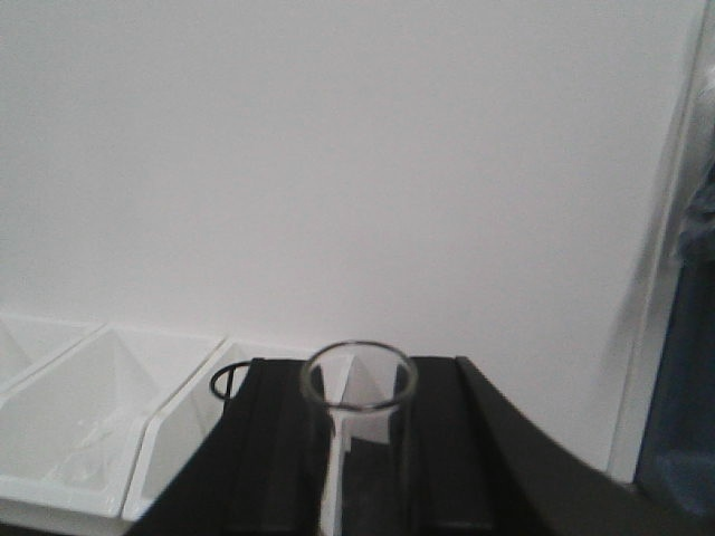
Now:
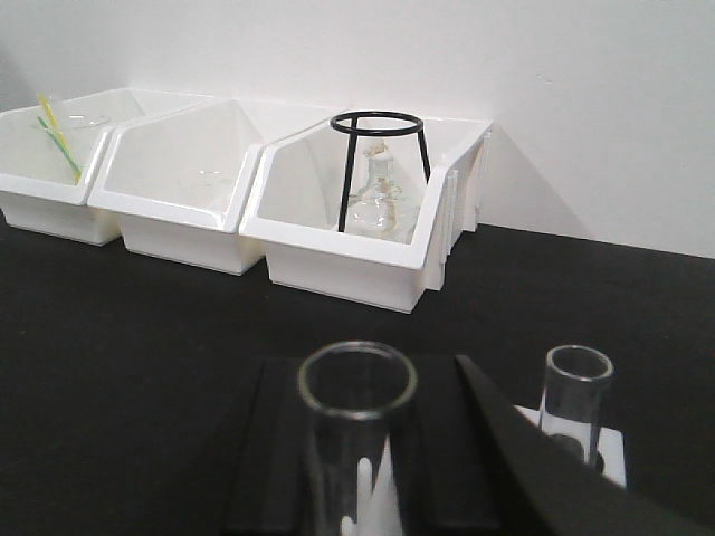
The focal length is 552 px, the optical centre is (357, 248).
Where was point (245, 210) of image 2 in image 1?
[129, 490]
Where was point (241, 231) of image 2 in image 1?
[125, 515]
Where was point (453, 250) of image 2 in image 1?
hidden
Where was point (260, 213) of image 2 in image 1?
[144, 494]
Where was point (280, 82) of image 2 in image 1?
[160, 314]
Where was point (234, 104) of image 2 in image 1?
[113, 335]
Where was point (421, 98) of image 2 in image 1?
[291, 334]
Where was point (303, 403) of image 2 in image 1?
on the gripper
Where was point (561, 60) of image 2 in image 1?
[402, 312]
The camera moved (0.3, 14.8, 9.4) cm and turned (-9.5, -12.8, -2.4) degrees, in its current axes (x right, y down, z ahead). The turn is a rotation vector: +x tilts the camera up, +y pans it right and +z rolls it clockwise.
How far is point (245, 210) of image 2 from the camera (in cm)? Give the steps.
Same point in image 1: (129, 490)
Lens distortion: small
Corrected for the turn = (129, 490) rotated by (9.5, 12.8, 2.4) degrees = (264, 370)
Parallax in y = 370 - 210 = 160 px
Pixels from centre = 370 - 248 = 122 px
Depth = (focal length * move down - pixels from centre * move ahead) / parallax = (552 * 14.8 - 122 * 9.4) / 160 = (8169.6 - 1146.8) / 160 = 7022.8 / 160 = 43.9 cm
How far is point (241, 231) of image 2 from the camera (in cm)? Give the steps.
Same point in image 1: (125, 515)
Lens distortion: small
Corrected for the turn = (125, 515) rotated by (9.5, 12.8, 2.4) degrees = (261, 390)
Parallax in y = 390 - 231 = 159 px
Pixels from centre = 390 - 248 = 142 px
Depth = (focal length * move down - pixels from centre * move ahead) / parallax = (552 * 14.8 - 142 * 9.4) / 159 = (8169.6 - 1334.8) / 159 = 6834.8 / 159 = 43.0 cm
